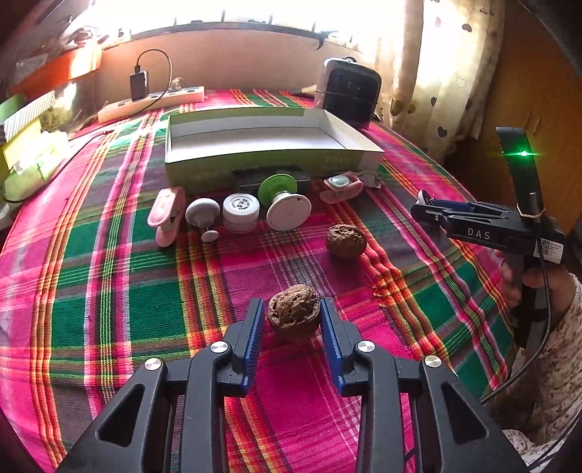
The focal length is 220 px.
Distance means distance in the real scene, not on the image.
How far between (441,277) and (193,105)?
1.643 ft

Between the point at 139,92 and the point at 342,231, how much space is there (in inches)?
20.25

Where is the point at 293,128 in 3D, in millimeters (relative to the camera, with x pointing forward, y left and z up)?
(313, -3, 184)

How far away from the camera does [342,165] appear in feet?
0.752

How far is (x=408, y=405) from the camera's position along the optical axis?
0.098 meters

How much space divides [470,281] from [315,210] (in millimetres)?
177

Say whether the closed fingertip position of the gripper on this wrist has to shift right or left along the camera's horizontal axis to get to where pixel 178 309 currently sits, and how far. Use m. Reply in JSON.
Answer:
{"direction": "left", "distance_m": 0.067}

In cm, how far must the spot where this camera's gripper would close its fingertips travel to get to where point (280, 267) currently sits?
3.1

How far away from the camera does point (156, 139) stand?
9.59 inches

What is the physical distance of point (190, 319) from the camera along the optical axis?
4.59 inches

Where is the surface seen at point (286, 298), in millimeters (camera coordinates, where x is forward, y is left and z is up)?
(112, 2, -26)

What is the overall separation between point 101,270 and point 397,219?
269mm

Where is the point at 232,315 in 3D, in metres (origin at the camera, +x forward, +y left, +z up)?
(0.123, 0.034, -0.039)

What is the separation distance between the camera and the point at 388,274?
0.532 ft

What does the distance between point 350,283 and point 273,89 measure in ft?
2.187

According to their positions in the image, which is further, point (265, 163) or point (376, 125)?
point (376, 125)

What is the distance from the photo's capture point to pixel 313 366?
11.1cm

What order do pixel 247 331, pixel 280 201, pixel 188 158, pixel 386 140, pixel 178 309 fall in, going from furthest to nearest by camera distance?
1. pixel 386 140
2. pixel 188 158
3. pixel 280 201
4. pixel 178 309
5. pixel 247 331

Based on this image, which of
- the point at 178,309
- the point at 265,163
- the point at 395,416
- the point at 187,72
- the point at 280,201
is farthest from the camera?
the point at 187,72

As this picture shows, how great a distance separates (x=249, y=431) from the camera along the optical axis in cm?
8.2

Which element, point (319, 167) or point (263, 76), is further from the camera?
point (263, 76)

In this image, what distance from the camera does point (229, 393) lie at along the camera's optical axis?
0.206 feet

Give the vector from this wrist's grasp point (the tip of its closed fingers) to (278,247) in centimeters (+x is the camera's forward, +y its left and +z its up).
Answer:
(3.1, 0.9, 3.4)

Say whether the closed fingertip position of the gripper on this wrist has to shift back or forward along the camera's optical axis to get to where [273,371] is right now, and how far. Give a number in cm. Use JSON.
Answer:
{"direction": "back", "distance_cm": 2.4}

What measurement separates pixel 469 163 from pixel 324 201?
3.371 ft

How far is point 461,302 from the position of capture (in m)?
0.156

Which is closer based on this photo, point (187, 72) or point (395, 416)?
point (395, 416)
